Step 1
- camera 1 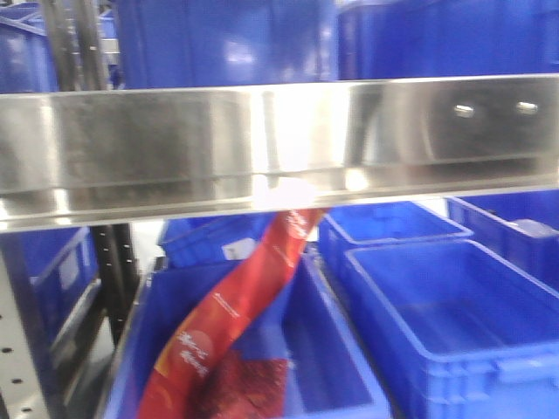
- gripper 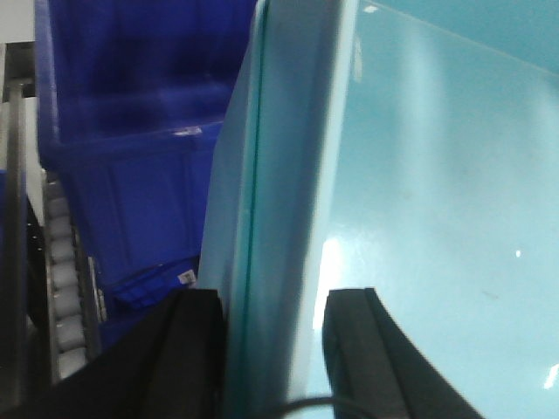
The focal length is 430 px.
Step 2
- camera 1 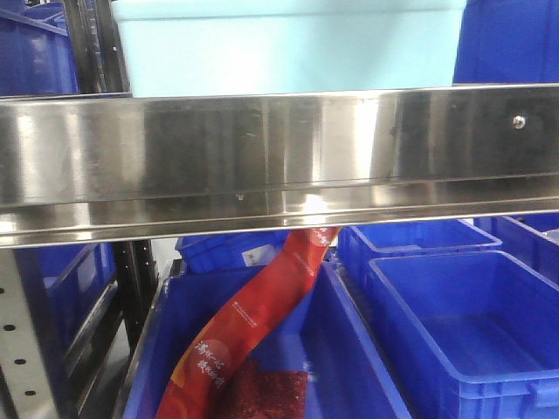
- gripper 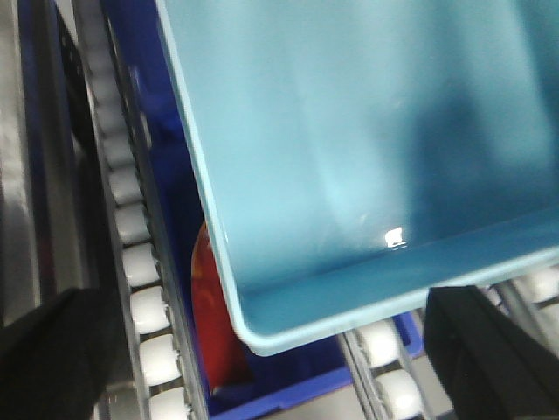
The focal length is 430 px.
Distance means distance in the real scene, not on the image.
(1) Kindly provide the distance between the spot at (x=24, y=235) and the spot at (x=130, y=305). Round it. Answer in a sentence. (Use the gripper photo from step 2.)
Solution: The Euclidean distance from the spot at (x=24, y=235) to the spot at (x=130, y=305) measures 3 inches.
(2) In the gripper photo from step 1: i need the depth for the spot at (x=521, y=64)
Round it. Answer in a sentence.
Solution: The estimated depth of the spot at (x=521, y=64) from the camera is 10 inches.
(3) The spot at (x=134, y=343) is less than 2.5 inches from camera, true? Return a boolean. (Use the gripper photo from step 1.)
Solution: False
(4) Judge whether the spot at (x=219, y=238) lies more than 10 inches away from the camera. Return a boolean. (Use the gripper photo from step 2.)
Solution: False
